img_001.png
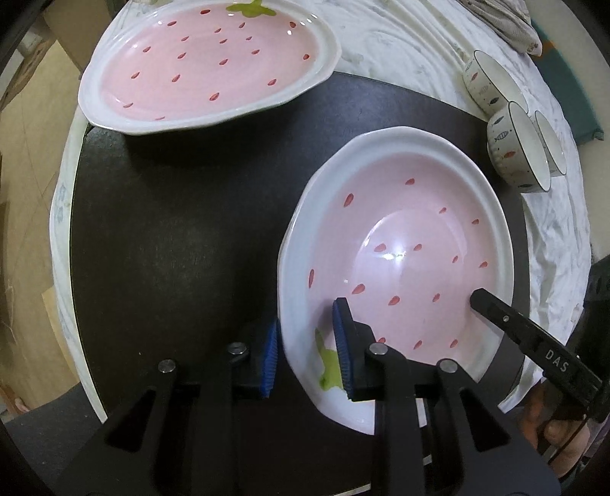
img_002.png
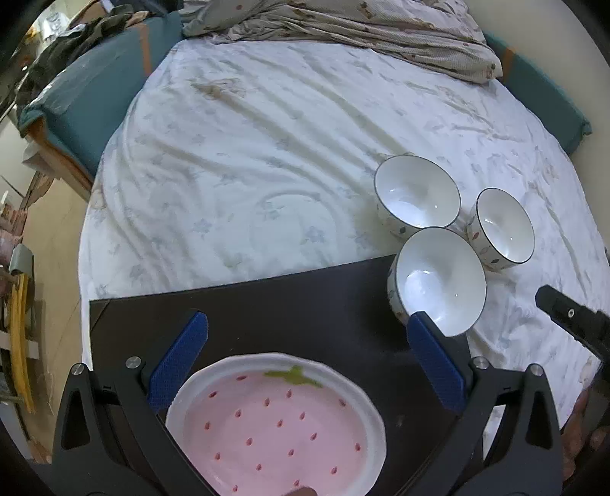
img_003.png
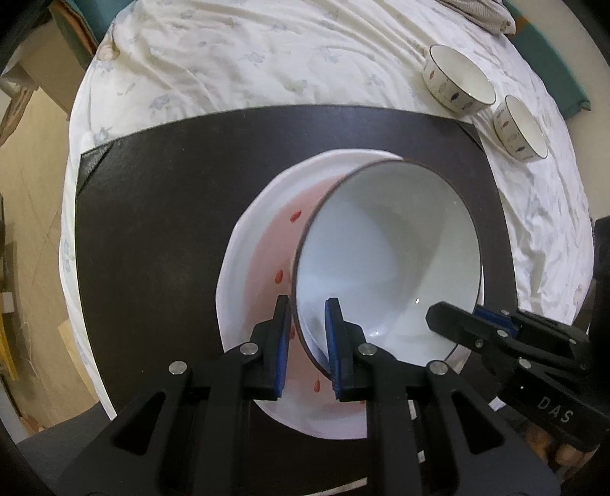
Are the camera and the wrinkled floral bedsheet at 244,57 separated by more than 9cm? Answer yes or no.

Yes

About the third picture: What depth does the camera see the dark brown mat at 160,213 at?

15.4cm

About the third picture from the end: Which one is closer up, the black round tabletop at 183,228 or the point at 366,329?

The point at 366,329

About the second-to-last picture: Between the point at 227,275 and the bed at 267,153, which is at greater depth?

The bed at 267,153

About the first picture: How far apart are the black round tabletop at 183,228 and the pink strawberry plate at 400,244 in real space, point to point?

13.5cm

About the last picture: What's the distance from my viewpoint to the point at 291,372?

13.6cm

